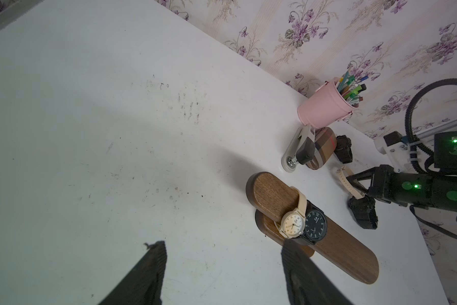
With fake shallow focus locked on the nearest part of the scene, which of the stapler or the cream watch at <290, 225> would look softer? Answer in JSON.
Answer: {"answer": "the stapler"}
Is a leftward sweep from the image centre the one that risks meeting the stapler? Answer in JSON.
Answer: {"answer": "no"}
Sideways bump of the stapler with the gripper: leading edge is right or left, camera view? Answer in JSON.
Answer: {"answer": "right"}
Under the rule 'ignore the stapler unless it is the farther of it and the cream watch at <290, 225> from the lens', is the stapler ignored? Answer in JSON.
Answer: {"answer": "no"}
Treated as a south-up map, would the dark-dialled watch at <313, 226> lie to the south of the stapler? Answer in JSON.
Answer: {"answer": "no"}
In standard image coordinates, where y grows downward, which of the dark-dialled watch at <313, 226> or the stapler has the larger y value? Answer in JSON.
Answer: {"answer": "the dark-dialled watch"}
